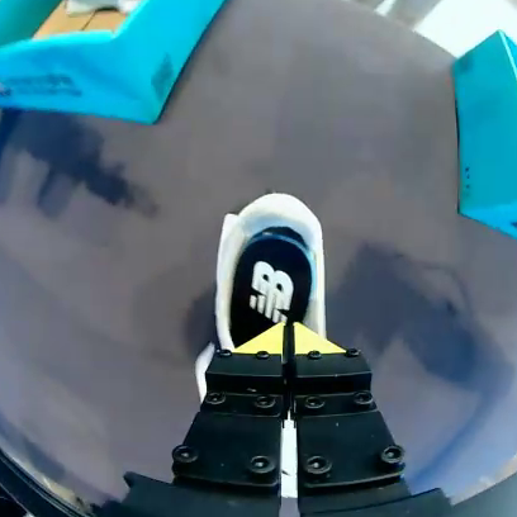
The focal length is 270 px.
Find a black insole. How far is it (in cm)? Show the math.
Location: (274, 269)
Edge pixels: (233, 285), (310, 290)
Size in pixels = sqrt((310 - 233)^2 + (290 - 285)^2) = 77 px
True size: about 5.5 cm
Depth = focal length * true size / size in pixels = 270 * 5.5 / 77 = 19.3 cm
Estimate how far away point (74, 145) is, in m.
0.23
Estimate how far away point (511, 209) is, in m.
0.25
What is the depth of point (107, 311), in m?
0.23
